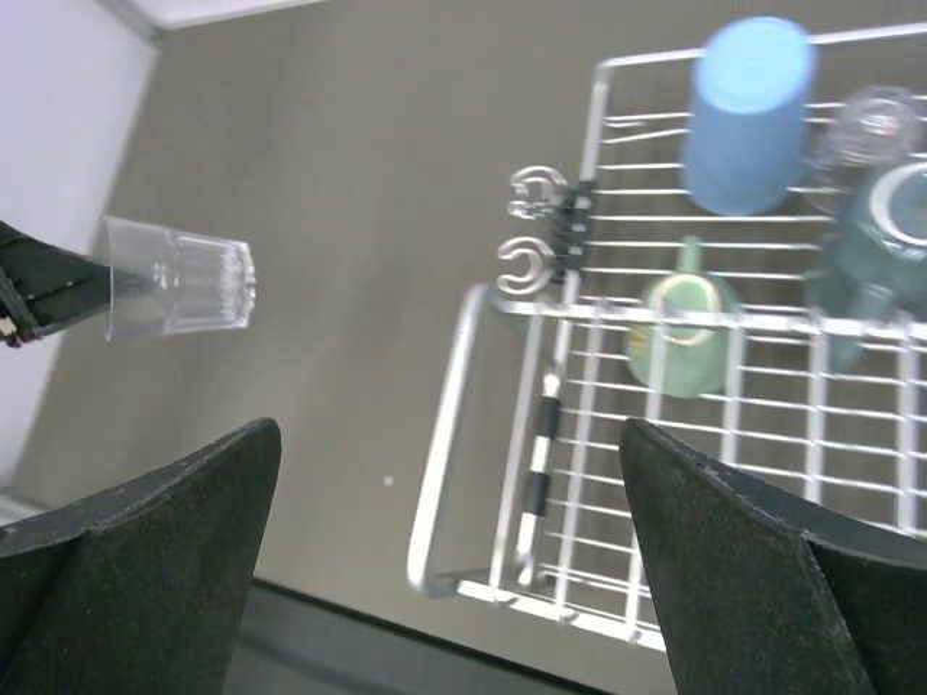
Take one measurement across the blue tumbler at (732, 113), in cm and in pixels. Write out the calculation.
Actual size ≈ 6.9 cm
Opposite edges: (690, 108), (805, 123)
Size in pixels = √((805 - 690)² + (123 - 108)²) = 116 px
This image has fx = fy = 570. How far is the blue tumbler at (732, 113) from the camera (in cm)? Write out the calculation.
Distance = focal length · actual size / size in pixels = 570 · 6.9 / 116 = 33.9 cm
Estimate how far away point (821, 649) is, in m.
0.07
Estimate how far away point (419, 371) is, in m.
0.55
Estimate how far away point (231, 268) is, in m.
0.40
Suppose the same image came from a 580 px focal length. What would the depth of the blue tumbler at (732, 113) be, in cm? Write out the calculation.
Distance = focal length · actual size / size in pixels = 580 · 6.9 / 116 = 34.5 cm
